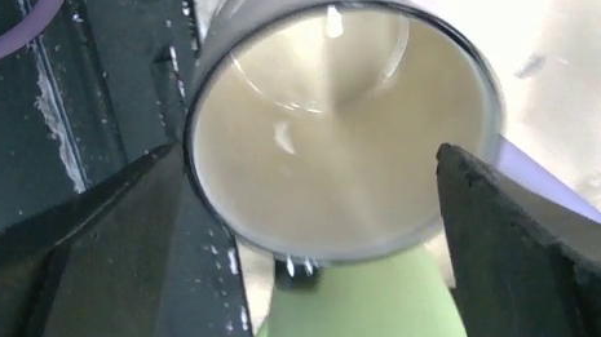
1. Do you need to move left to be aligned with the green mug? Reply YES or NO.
NO
